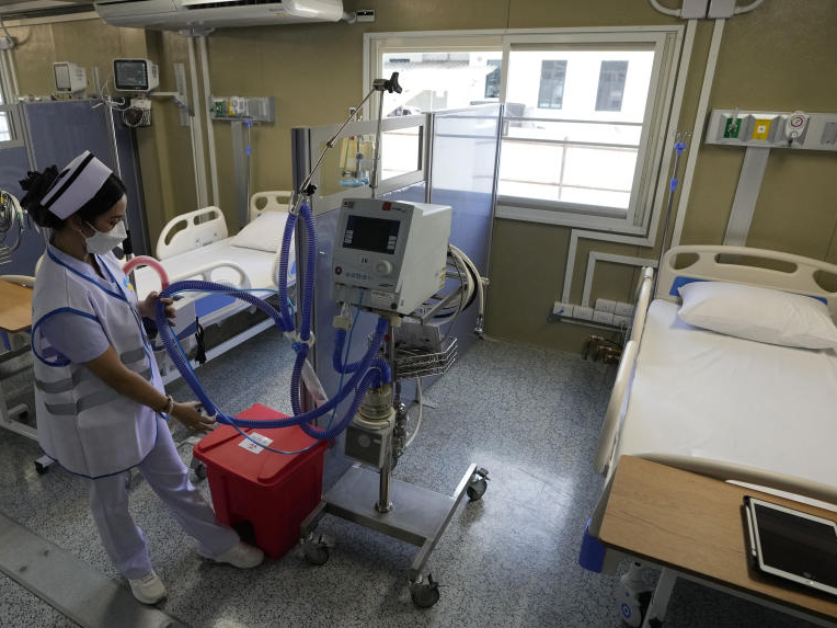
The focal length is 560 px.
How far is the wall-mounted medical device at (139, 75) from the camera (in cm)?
408.2
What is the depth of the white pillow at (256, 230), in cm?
385.4
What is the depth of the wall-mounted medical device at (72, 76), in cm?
410.0
